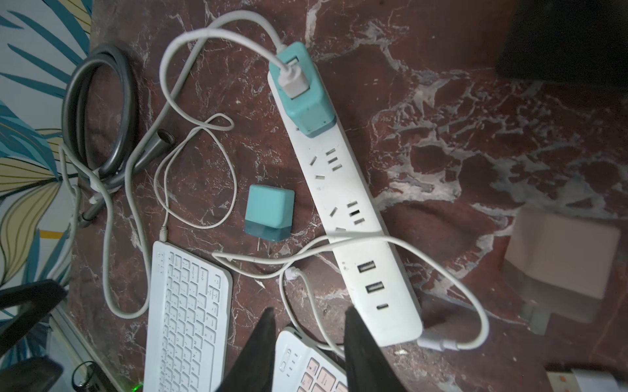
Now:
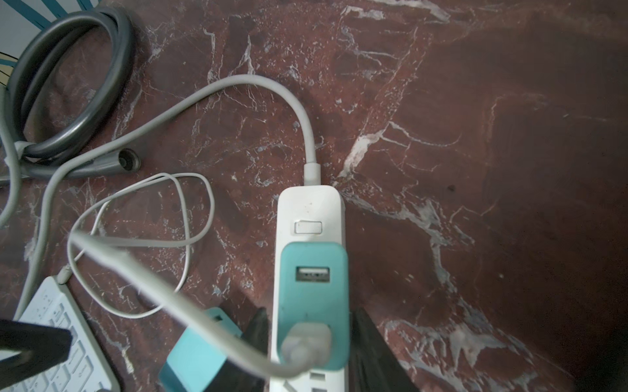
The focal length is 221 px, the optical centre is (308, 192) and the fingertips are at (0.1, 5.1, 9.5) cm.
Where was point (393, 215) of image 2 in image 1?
[350, 49]
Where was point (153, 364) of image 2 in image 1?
[242, 246]
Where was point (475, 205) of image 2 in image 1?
[401, 2]
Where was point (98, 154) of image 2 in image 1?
[145, 142]
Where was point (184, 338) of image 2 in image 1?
[249, 201]
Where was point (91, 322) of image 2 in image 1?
[193, 251]
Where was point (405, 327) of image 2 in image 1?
[384, 113]
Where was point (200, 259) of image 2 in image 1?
[241, 167]
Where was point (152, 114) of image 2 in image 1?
[165, 99]
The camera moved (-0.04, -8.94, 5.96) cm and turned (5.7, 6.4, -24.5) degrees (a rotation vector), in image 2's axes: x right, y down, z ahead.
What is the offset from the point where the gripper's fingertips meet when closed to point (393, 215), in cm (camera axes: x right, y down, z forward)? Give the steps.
In image 1: (350, 49)
Lens distortion: small, but non-square pixels can throw off triangulation
Estimated depth: about 14.5 cm
Right of the camera = (x - centre x) * depth / focal length = (393 - 308) * 14.5 / 221 = 5.6 cm
Down from the camera = (y - centre y) * depth / focal length = (215 - 192) * 14.5 / 221 = 1.5 cm
From the fingertips = (right, down, depth) - fingertips = (5.6, 1.5, 14.5) - (0.1, 5.1, 9.5) = (5.5, -3.6, 5.0) cm
Between the fingers? no
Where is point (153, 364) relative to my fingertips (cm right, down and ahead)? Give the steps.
In image 1: (242, 246)
Lens distortion: small
Without the rotation = (242, 246) rotated by (-5.7, -6.4, 24.5) degrees = (190, 232)
Parallax in y = 232 - 364 = -132 px
Pixels from centre = 232 - 192 = 40 px
Depth = (focal length * move down - pixels from centre * move ahead) / parallax = (221 * (-8.94) - 40 * 5.96) / (-132) = (-1975.74 - 238.4) / (-132) = -2214.14 / (-132) = 16.8 cm
Right of the camera: about -11.8 cm
Down from the camera: about 12.2 cm
From the fingertips = (right, down, depth) - fingertips = (-11.8, 12.2, 16.8) - (0.1, 5.1, 9.5) = (-11.9, 7.1, 7.3) cm
Between the fingers? no
